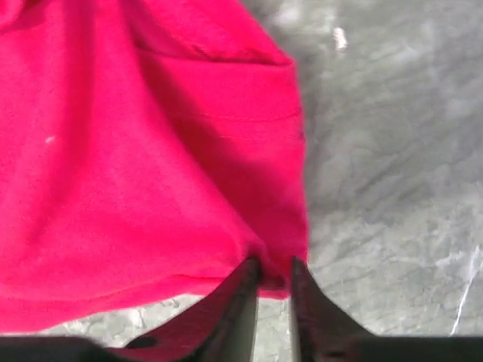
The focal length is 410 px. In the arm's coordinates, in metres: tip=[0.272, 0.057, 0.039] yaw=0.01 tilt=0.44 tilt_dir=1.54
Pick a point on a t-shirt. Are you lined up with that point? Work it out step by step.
T-shirt: pixel (125, 157)
Where the gripper would land: (273, 249)
Gap right in the picture ≈ -0.053 m
Gap up in the picture ≈ 0.039 m
Picture right, in the arm's axes = (cos(yaw), sin(yaw)) = (cos(0.01), sin(0.01)) = (1.000, 0.010)
Picture up, in the arm's axes = (-sin(yaw), cos(yaw)) = (-0.010, 1.000)
Move = gap right * picture right + gap up * picture up = -0.053 * (1.000, 0.010) + 0.039 * (-0.010, 1.000) = (-0.053, 0.038) m
Target = tip + move = (0.272, 0.057) + (-0.053, 0.038) = (0.219, 0.095) m
Length of the move = sqrt((-0.053)^2 + 0.038^2) = 0.065 m
Lined up (within 0.02 m)? 0.065 >= 0.02, so no
